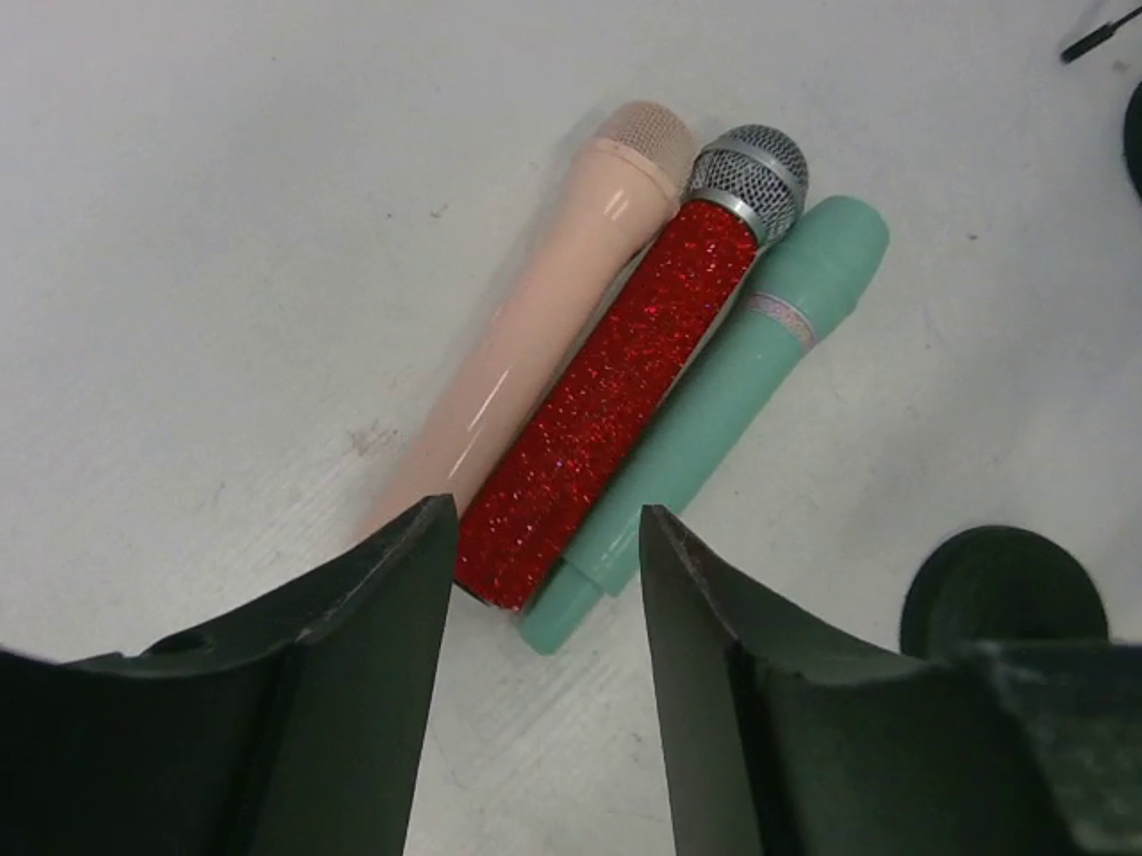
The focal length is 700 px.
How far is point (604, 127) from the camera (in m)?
0.287
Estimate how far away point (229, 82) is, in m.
0.290
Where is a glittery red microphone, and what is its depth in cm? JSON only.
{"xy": [618, 402], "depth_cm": 27.8}
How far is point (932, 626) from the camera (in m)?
0.329
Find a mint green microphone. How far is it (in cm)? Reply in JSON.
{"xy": [723, 419], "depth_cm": 29.0}
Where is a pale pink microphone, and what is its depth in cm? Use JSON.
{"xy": [536, 341], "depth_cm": 27.6}
